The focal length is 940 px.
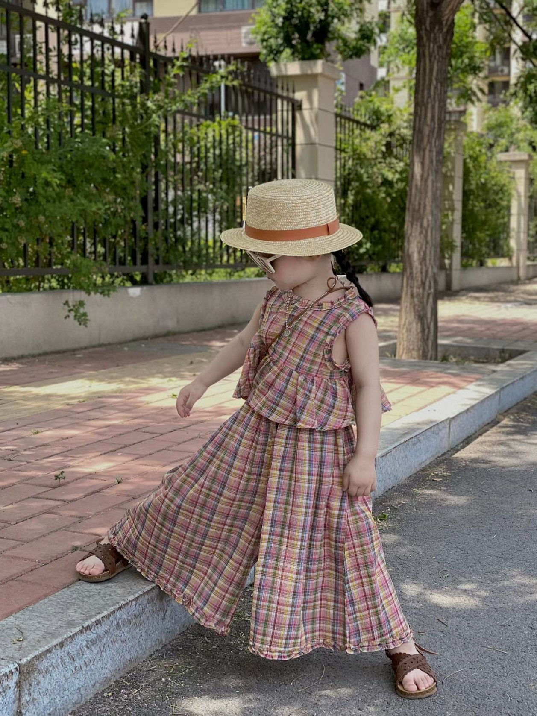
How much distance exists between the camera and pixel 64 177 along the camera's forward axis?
8.02 meters

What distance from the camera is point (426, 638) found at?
3.03 meters

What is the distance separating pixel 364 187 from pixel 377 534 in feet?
42.5

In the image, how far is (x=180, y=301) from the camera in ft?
33.8

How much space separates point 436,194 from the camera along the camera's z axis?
7875 millimetres

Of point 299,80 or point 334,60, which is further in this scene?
point 334,60

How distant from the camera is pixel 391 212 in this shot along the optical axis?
15914 mm

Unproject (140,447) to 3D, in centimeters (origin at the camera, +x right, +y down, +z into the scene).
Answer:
(-65, 46, 478)

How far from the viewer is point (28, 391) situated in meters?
6.42

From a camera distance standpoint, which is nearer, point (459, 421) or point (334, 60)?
point (459, 421)

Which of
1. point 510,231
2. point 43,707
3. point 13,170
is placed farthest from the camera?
point 510,231

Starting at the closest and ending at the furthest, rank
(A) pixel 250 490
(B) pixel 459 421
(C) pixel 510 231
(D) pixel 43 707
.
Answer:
1. (D) pixel 43 707
2. (A) pixel 250 490
3. (B) pixel 459 421
4. (C) pixel 510 231

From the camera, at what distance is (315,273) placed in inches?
112

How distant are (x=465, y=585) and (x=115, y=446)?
2.05m

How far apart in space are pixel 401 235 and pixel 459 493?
12.2 m

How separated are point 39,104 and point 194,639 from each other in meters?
6.45

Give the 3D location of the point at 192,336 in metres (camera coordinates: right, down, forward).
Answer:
(-0.82, -0.23, 10.07)

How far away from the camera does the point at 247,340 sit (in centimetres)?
304

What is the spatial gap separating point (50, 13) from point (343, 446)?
2696cm

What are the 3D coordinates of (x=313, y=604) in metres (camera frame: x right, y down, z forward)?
(0.13, 0.71, 2.72)

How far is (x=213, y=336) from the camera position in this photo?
1005 centimetres

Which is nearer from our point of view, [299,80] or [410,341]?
[410,341]

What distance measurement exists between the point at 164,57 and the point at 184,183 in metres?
1.34
